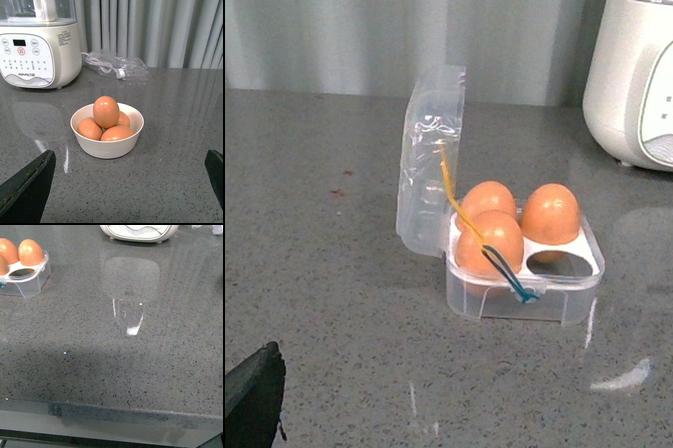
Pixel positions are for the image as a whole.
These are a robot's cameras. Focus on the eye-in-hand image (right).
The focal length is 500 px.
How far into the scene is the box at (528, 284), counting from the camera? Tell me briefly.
Roughly 292 millimeters.

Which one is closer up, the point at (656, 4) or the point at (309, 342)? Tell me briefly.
It looks like the point at (309, 342) is nearer.

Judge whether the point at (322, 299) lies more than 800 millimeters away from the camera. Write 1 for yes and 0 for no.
0

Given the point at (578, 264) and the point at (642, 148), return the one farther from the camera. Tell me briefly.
Farther: the point at (642, 148)

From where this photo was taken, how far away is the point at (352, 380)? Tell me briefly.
Depth: 260 millimeters.

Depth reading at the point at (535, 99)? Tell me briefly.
759 millimeters from the camera.

